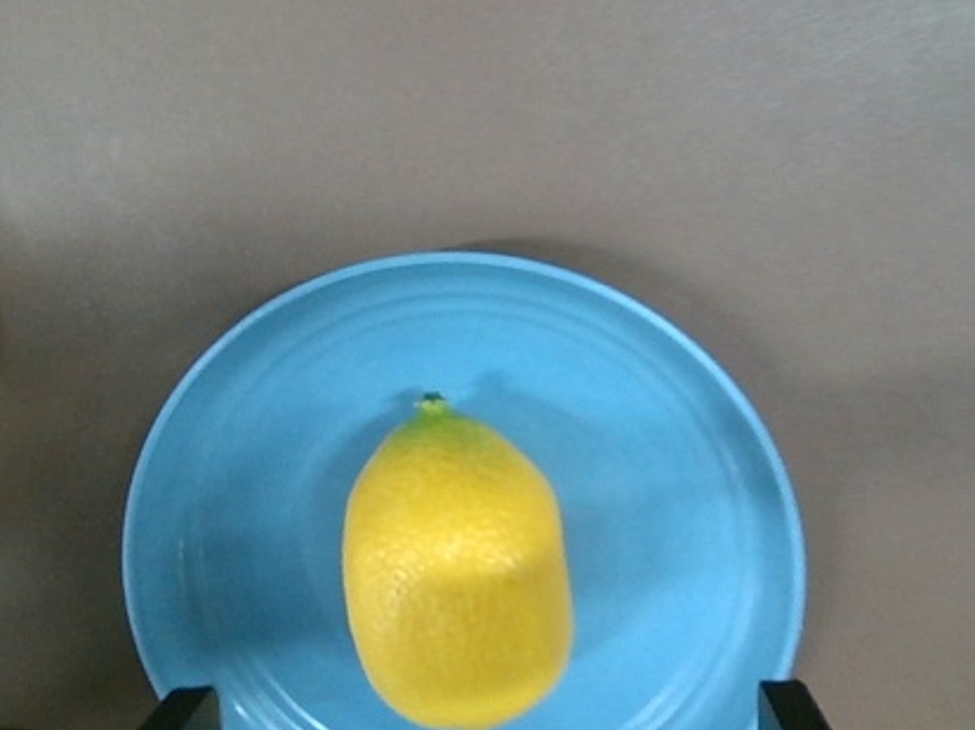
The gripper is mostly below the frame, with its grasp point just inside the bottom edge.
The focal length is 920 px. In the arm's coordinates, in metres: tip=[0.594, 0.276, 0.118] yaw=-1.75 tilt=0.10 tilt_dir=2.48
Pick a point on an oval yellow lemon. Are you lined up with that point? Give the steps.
Oval yellow lemon: pixel (458, 571)
Spot straight below the gripper: (518, 551)
Error right in the picture ≈ -0.014 m
Error up in the picture ≈ -0.002 m
Picture right, in the arm's axes = (cos(yaw), sin(yaw)) = (cos(-1.75), sin(-1.75)) = (-0.178, -0.984)
Picture up, in the arm's axes = (-sin(yaw), cos(yaw)) = (0.984, -0.178)
Move = error right × picture right + error up × picture up = -0.014 × (-0.178, -0.984) + (-0.002) × (0.984, -0.178) = (0.001, 0.014) m
Target = tip + move = (0.594, 0.276) + (0.001, 0.014) = (0.595, 0.290) m
Length of the move = √(0.001² + 0.014²) = 0.014 m
Lined up (within 0.02 m)? 0.014 < 0.02, so yes
